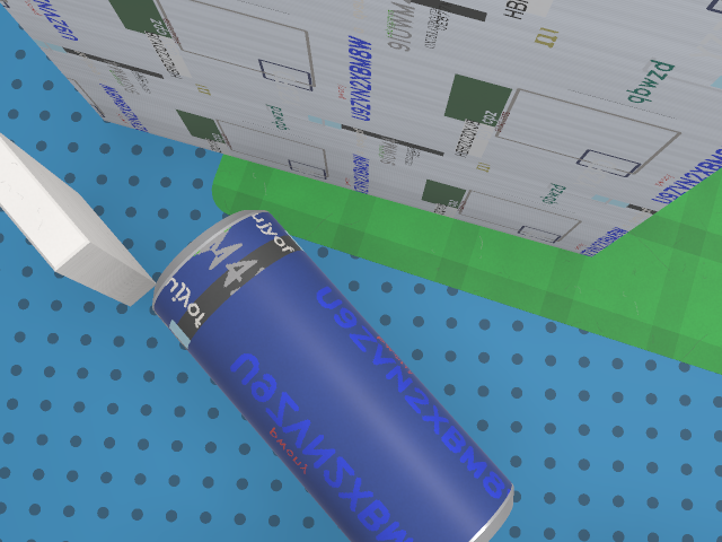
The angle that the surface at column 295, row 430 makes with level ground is 35°.
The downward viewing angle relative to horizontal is 80°.
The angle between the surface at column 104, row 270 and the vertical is 0°.
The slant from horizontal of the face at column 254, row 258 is 25°.
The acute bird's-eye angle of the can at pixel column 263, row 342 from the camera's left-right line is 48°.
